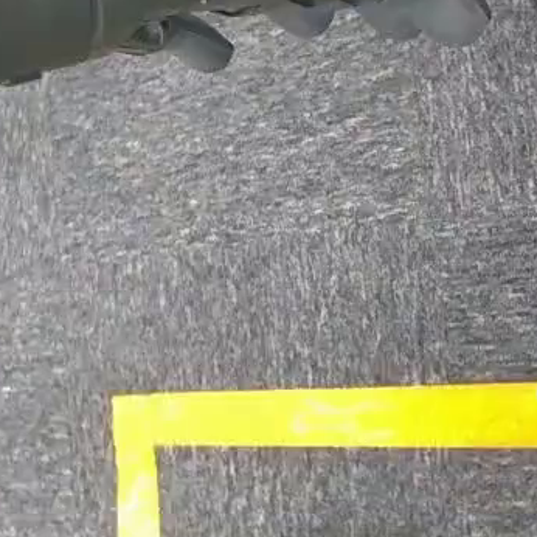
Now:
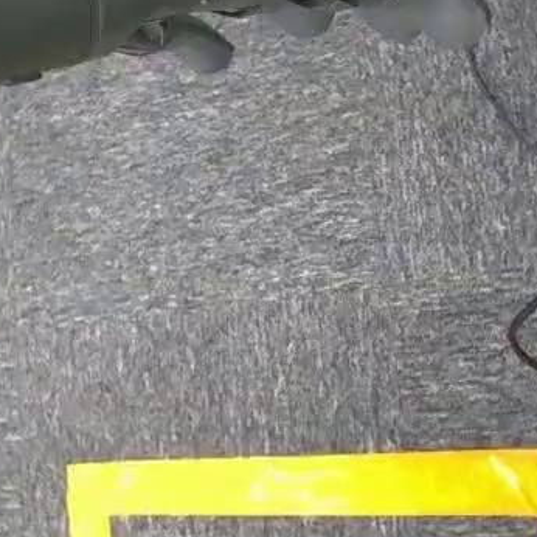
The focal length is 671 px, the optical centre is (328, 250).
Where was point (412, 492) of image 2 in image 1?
[457, 425]
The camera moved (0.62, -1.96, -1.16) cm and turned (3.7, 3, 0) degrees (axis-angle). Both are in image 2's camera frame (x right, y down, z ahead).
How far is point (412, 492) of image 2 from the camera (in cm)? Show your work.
In image 1: (457, 425)
Lens distortion: small
Corrected for the turn = (457, 425) rotated by (-3.7, -3, 0) degrees = (423, 470)
Disparity in y = 470 − 492 = -22 px
Pixels from centre = 470 − 250 = 220 px
Depth = (focal length × move down − pixels from centre × move ahead) ÷ disparity = (671 × (-1.96) − 220 × (-1.16)) ÷ (-22) = (-1315.16 − (-255.2)) ÷ (-22) = -1059.96 ÷ (-22) = 48.2 cm
